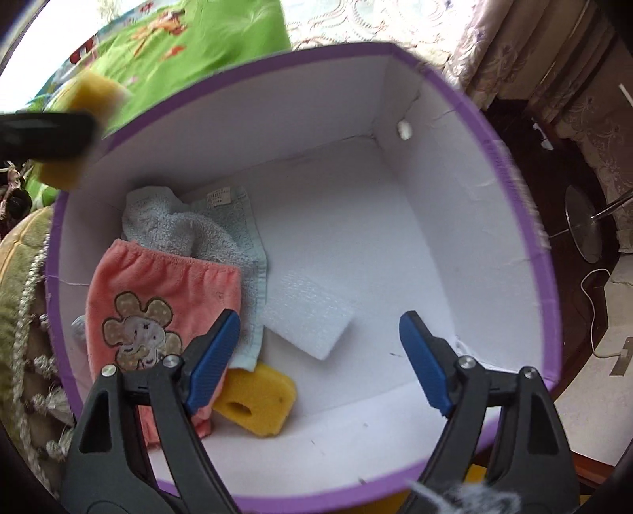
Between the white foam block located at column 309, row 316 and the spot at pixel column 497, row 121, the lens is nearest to the white foam block located at column 309, row 316.
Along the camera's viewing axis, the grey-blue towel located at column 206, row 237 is 0.195 meters out.
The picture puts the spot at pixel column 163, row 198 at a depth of 0.178 meters.
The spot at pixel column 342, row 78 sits 0.158 meters from the camera.
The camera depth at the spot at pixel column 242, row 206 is 0.225 meters.
